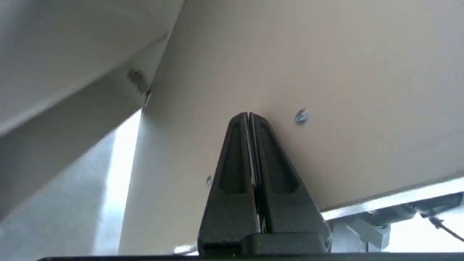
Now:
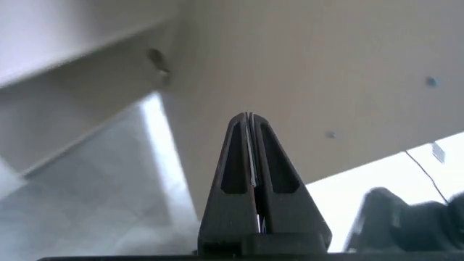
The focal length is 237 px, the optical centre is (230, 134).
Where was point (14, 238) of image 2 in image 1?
out of view
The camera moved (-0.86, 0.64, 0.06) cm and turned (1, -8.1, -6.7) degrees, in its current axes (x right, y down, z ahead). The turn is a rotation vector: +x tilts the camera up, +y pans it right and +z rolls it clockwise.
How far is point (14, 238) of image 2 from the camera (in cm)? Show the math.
Same point in image 1: out of view, so can't triangulate
Depth by eye ≈ 53.0 cm
